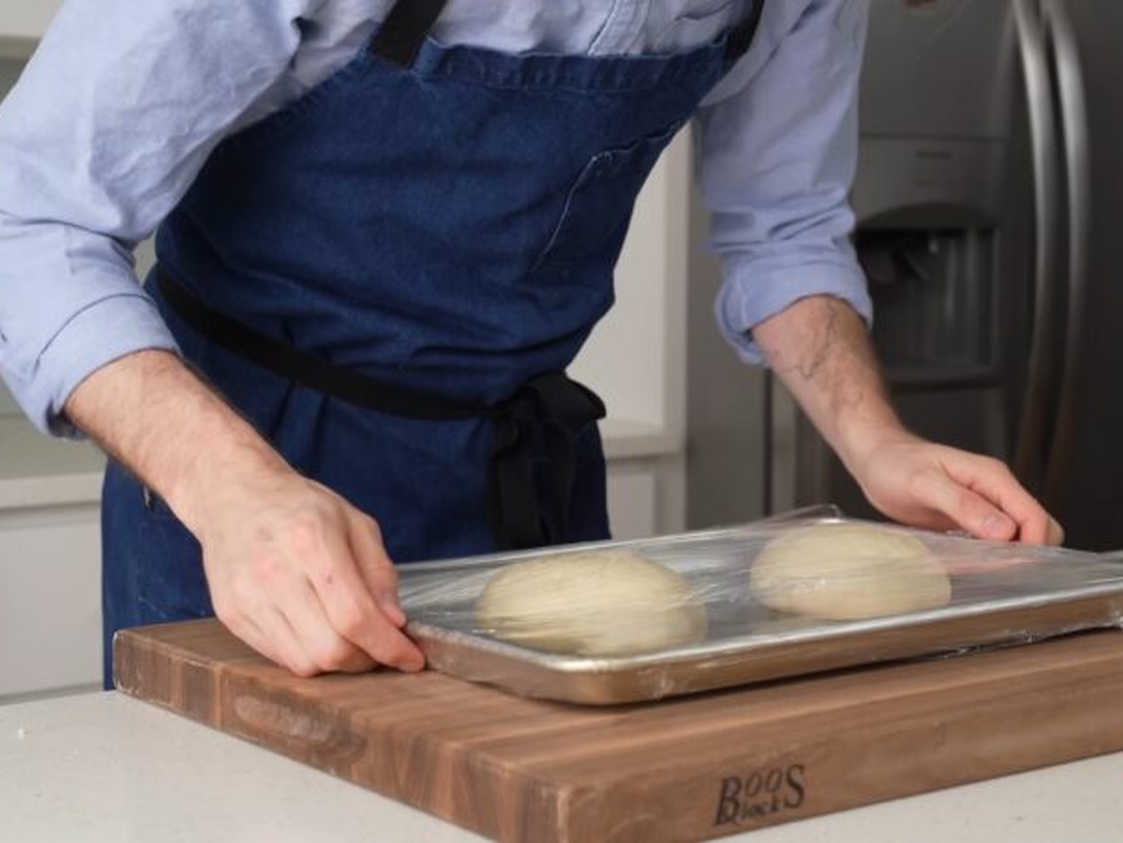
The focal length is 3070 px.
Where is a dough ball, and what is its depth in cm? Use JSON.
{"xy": [590, 606], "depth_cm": 154.2}
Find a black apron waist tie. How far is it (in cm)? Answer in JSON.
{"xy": [403, 401], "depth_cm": 193.1}
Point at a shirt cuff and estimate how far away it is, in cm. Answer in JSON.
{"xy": [85, 356], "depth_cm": 162.3}
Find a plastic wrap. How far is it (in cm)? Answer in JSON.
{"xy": [755, 607], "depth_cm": 157.3}
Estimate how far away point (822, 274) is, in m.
2.146
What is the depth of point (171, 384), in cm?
161.7
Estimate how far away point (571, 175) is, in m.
1.888
